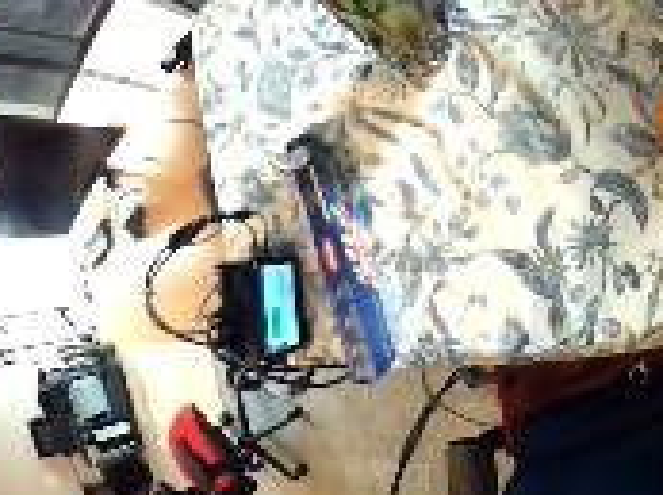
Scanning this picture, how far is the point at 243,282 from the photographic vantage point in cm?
36.7

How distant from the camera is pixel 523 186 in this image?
0.295 metres

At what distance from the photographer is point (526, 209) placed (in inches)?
11.58

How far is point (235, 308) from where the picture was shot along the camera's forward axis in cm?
36.2

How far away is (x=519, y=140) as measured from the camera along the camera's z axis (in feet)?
0.961

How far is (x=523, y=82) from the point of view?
28.3cm

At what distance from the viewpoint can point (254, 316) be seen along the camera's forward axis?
1.192 ft

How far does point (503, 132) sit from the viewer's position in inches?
11.86
